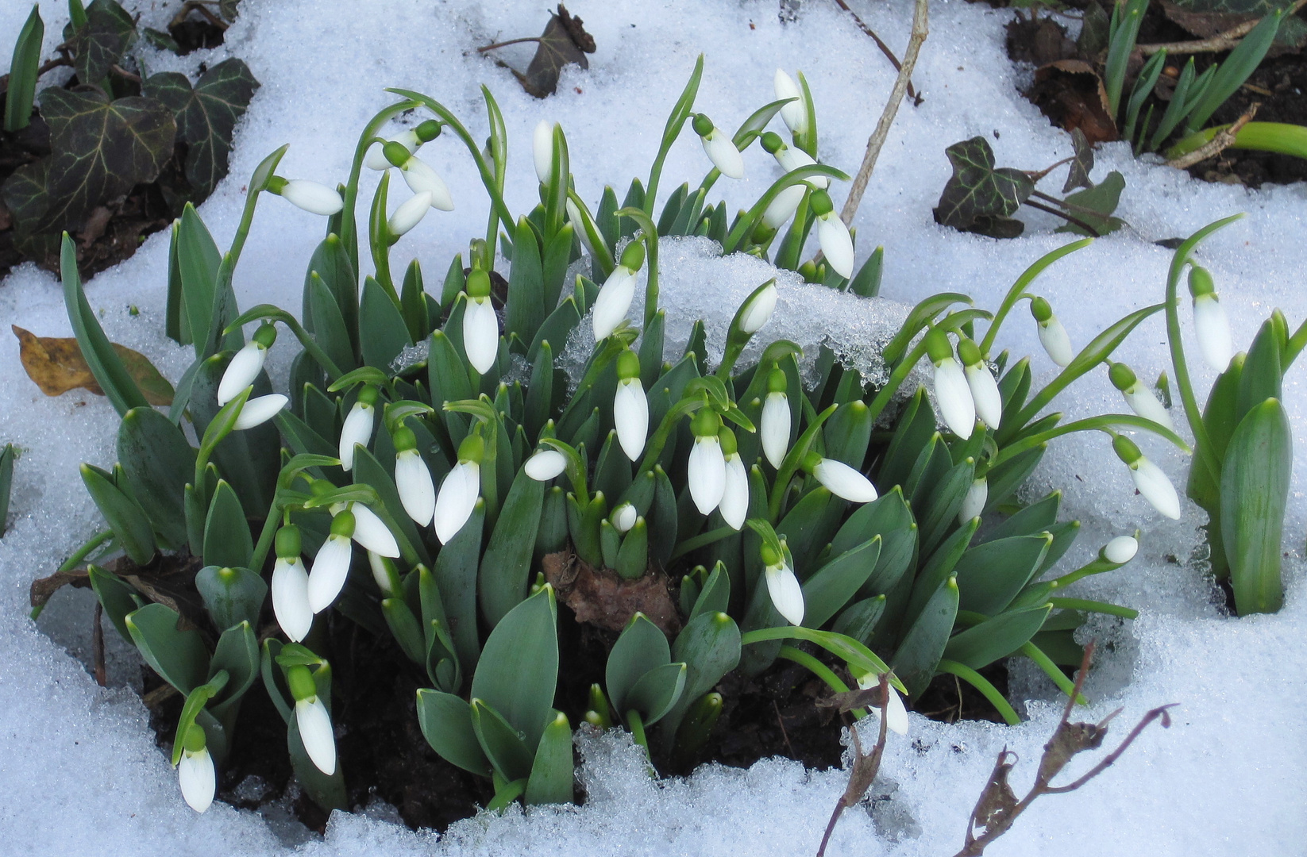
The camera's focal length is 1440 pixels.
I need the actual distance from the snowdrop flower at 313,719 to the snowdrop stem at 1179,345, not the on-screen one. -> 21.2 centimeters
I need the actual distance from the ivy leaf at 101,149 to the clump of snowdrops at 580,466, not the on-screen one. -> 22.1 centimeters
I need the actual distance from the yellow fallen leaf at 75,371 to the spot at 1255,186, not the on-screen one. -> 40.2 centimeters
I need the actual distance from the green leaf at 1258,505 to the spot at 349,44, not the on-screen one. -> 32.3 centimeters
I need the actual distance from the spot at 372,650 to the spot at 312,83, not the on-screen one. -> 21.4 centimeters
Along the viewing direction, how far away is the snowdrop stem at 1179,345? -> 33.7 centimeters
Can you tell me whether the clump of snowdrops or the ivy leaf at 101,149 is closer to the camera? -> the clump of snowdrops
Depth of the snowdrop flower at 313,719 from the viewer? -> 28.0 centimeters
